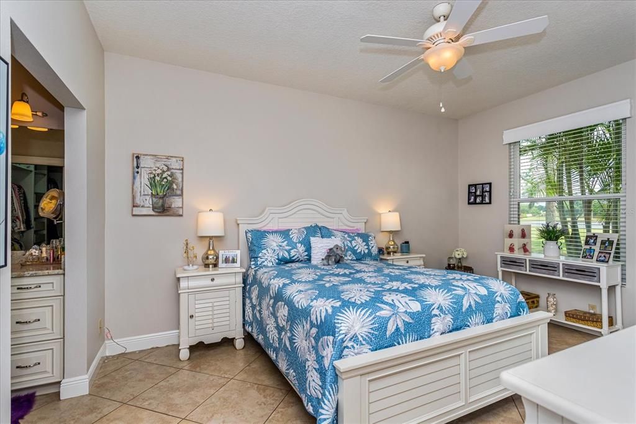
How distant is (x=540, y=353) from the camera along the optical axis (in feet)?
7.30

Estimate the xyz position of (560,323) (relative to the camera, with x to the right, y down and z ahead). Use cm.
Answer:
(274, 126, 362)

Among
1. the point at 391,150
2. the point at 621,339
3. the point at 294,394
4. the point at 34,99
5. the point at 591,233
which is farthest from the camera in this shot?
the point at 391,150

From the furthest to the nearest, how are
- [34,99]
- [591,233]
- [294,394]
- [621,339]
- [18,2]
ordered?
[591,233] → [34,99] → [294,394] → [18,2] → [621,339]

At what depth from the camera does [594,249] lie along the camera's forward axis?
132 inches

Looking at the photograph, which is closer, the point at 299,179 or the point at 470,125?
the point at 299,179

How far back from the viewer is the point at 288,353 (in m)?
2.12

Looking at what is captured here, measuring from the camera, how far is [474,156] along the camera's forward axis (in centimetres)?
484

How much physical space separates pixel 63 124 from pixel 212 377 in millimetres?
2656

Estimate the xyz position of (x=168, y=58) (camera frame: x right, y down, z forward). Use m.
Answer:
(-1.46, -1.51, 3.14)

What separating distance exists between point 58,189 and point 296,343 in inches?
98.0

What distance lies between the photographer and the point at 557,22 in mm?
2553

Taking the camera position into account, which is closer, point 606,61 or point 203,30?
point 203,30

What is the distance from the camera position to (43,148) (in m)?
2.96

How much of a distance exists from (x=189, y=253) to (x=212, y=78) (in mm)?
1886

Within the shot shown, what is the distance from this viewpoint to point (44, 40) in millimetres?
1643

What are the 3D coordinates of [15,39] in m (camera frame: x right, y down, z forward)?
(-1.35, -0.77, 1.43)

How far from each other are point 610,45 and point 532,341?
277 cm

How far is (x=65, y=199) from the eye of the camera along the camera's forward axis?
225 cm

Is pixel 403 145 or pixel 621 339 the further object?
pixel 403 145

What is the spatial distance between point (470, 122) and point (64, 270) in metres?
5.20

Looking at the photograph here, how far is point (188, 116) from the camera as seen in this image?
335cm

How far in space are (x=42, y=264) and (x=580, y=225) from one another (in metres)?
5.24
